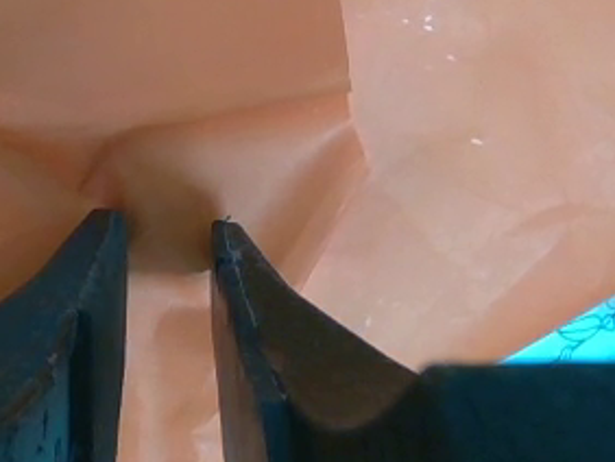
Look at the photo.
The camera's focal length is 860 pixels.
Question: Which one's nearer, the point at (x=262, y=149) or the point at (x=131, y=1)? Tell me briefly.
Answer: Closer: the point at (x=131, y=1)

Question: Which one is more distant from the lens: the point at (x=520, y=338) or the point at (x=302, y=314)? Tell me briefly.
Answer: That's the point at (x=520, y=338).

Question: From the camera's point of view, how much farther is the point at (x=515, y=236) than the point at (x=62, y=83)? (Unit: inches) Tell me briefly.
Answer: Roughly 2.3 inches.

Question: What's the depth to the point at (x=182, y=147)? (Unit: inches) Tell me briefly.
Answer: 5.8 inches from the camera.

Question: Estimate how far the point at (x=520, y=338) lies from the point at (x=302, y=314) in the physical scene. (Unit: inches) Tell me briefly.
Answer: Somewhere around 4.5 inches.

